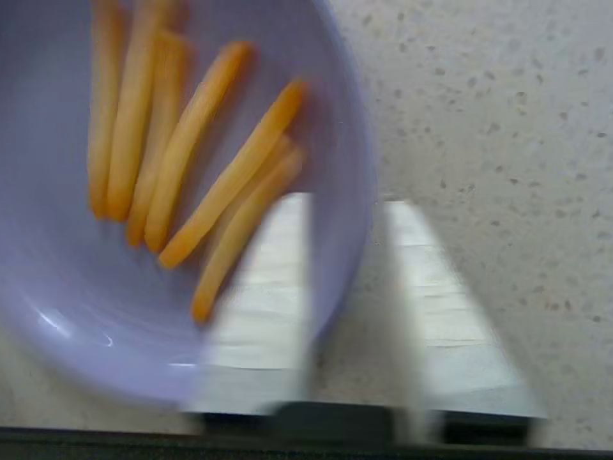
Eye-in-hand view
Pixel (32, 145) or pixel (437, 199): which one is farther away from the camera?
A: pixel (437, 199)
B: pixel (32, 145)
B
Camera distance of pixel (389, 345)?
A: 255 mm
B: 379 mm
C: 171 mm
C
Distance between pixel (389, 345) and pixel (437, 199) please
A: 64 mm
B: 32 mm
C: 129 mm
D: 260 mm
A
